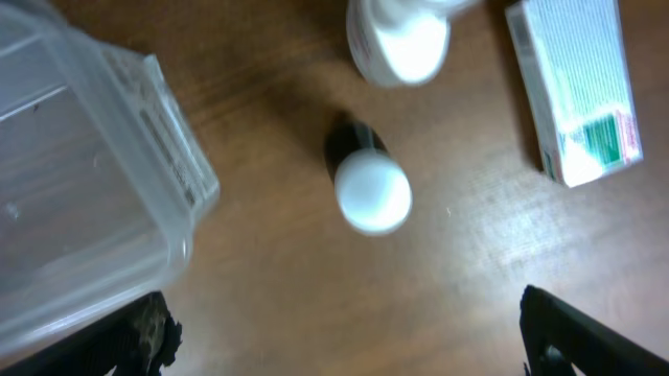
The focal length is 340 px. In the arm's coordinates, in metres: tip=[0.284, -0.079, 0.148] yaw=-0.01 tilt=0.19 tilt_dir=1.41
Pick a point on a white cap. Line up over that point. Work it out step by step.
White cap: pixel (372, 187)
Spot straight below the gripper: (326, 182)
Gap right in the picture ≈ 0.017 m
Gap up in the picture ≈ 0.024 m
Picture right, in the arm's axes = (cos(yaw), sin(yaw)) = (cos(-0.01), sin(-0.01)) = (1.000, -0.010)
Picture up, in the arm's axes = (-sin(yaw), cos(yaw)) = (0.010, 1.000)
Move = gap right × picture right + gap up × picture up = 0.017 × (1.000, -0.010) + 0.024 × (0.010, 1.000) = (0.017, 0.024) m
New position = tip + move = (0.284, -0.079) + (0.017, 0.024) = (0.301, -0.055) m
Length of the move = √(0.017² + 0.024²) = 0.029 m
Lined up already (within 0.02 m)? 0.029 ≥ 0.02, so no
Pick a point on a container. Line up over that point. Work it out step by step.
Container: pixel (110, 183)
Spot straight below the gripper: (326, 182)
Gap right in the picture ≈ -0.157 m
Gap up in the picture ≈ -0.001 m
Picture right, in the arm's axes = (cos(yaw), sin(yaw)) = (cos(-0.01), sin(-0.01)) = (1.000, -0.010)
Picture up, in the arm's axes = (-sin(yaw), cos(yaw)) = (0.010, 1.000)
Move = gap right × picture right + gap up × picture up = -0.157 × (1.000, -0.010) + (-0.001) × (0.010, 1.000) = (-0.157, 0.001) m
New position = tip + move = (0.284, -0.079) + (-0.157, 0.001) = (0.127, -0.078) m
Length of the move = √((-0.157)² + 0.001²) = 0.157 m
Lined up already (within 0.02 m)? 0.157 ≥ 0.02, so no
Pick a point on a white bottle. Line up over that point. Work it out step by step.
White bottle: pixel (398, 29)
Spot straight below the gripper: (326, 182)
Gap right in the picture ≈ 0.025 m
Gap up in the picture ≈ 0.082 m
Picture right, in the arm's axes = (cos(yaw), sin(yaw)) = (cos(-0.01), sin(-0.01)) = (1.000, -0.010)
Picture up, in the arm's axes = (-sin(yaw), cos(yaw)) = (0.010, 1.000)
Move = gap right × picture right + gap up × picture up = 0.025 × (1.000, -0.010) + 0.082 × (0.010, 1.000) = (0.026, 0.082) m
New position = tip + move = (0.284, -0.079) + (0.026, 0.082) = (0.310, 0.003) m
Length of the move = √(0.026² + 0.082²) = 0.086 m
Lined up already (within 0.02 m)? 0.086 ≥ 0.02, so no
